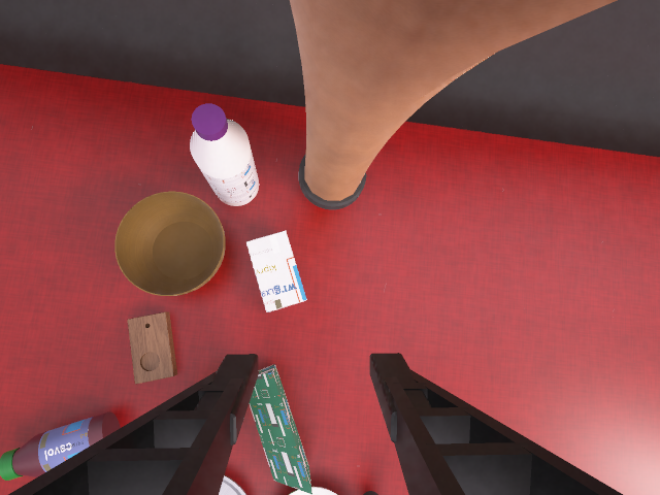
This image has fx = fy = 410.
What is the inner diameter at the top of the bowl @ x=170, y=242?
118 mm.
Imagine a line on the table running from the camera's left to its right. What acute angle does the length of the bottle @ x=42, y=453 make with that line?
17°.
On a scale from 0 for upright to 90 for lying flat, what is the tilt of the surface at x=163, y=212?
29°.
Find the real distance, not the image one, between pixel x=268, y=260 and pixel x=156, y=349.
169 mm.
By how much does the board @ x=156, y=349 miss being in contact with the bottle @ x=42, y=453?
39 mm.
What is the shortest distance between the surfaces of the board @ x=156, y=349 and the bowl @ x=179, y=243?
29 mm.
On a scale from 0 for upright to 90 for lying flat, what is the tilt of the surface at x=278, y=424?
28°.
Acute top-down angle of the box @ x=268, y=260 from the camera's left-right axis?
72°.
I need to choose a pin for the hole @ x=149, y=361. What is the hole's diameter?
22 mm.
